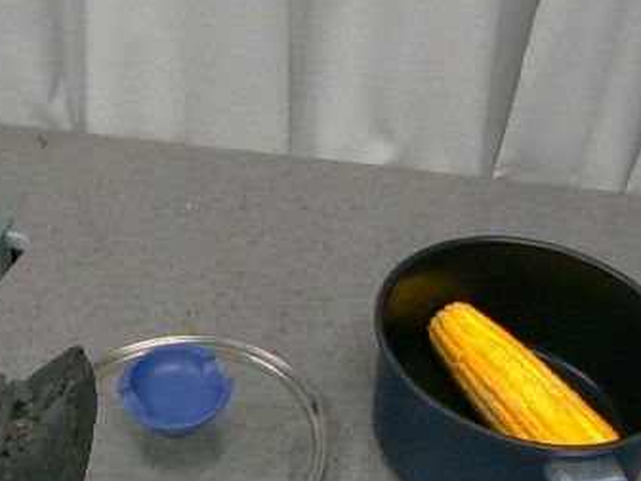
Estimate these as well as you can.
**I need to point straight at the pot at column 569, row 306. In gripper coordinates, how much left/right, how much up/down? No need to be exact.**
The gripper should go 14 centimetres right and 21 centimetres down.

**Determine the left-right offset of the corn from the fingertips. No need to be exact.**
Probably 8 centimetres right.

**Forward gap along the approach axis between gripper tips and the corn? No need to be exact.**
Looks like 23 centimetres.

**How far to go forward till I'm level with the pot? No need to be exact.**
I'd say 31 centimetres.

